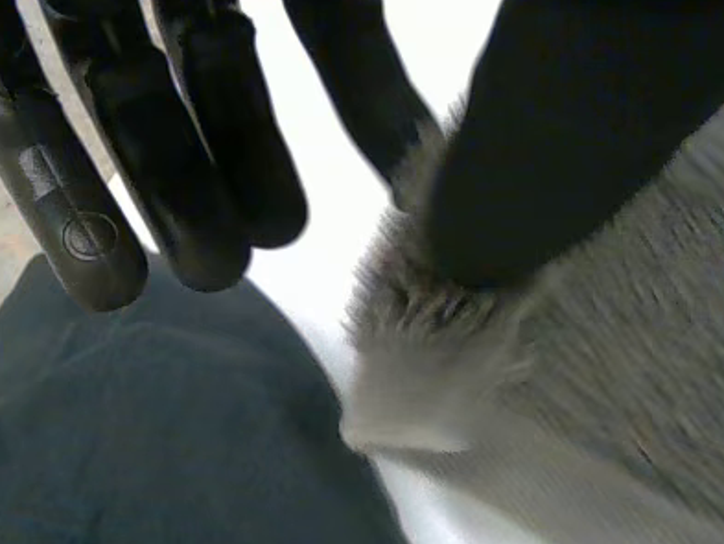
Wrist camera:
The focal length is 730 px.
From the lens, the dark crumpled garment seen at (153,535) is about 0.193 m away.
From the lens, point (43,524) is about 0.212 m away.
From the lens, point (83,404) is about 0.218 m away.
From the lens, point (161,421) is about 0.205 m away.
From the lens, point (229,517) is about 0.185 m away.
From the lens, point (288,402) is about 0.204 m away.
